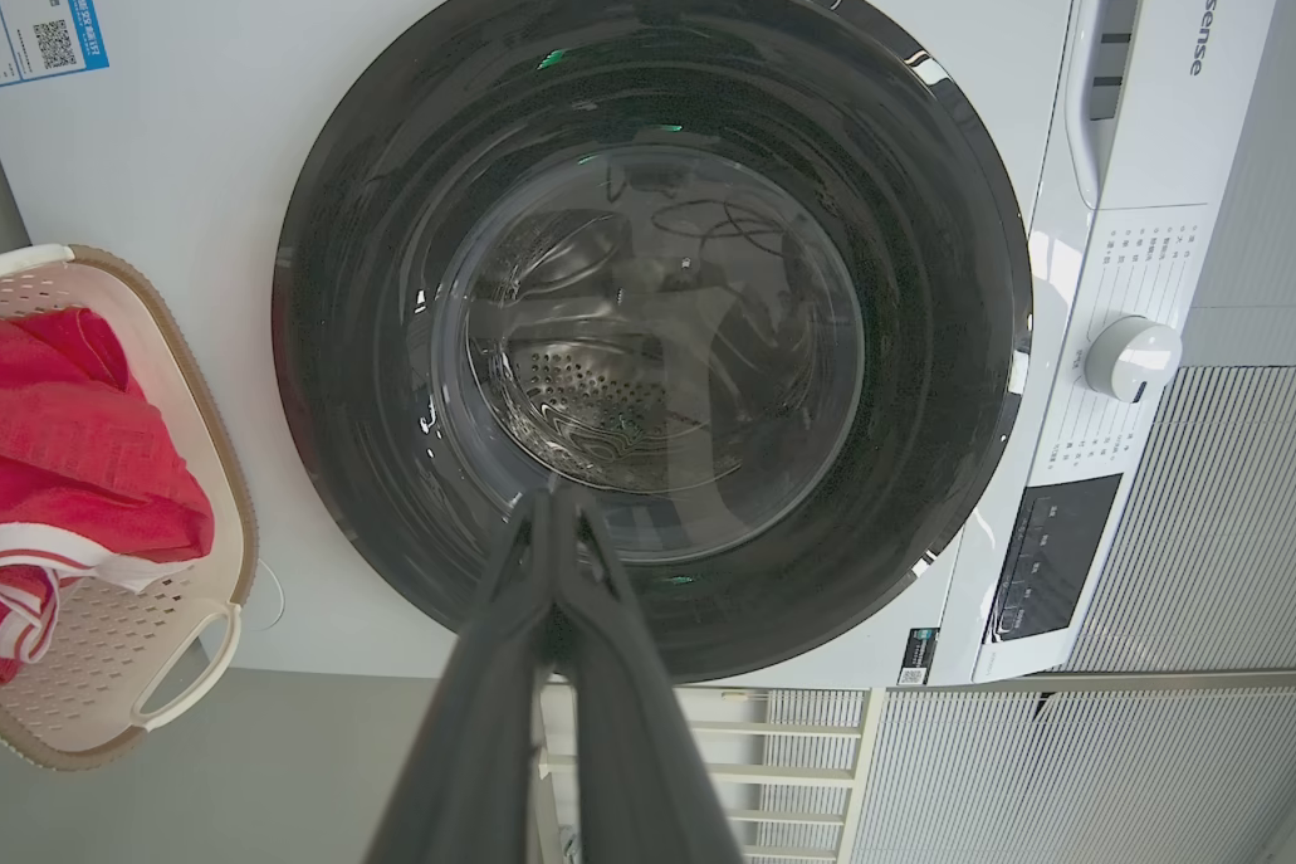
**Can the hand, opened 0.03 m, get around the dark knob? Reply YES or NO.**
The camera can't see the dark knob from here.

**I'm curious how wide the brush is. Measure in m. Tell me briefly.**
I can't find the brush in this picture.

